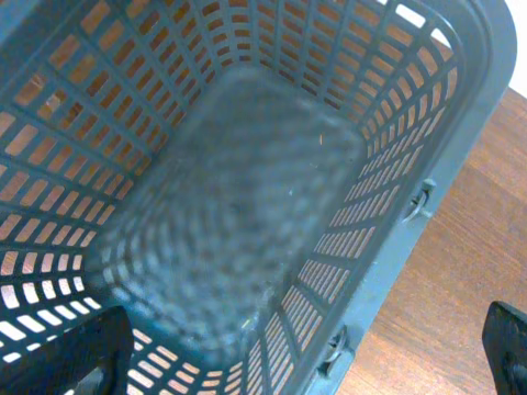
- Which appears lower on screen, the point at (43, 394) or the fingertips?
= the point at (43, 394)
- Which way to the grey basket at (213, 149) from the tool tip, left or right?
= left
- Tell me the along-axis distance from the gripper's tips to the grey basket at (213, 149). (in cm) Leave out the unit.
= 38.8
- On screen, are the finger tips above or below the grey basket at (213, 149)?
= below
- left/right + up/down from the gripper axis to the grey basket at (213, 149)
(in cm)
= 13.2 to the left, 8.0 down
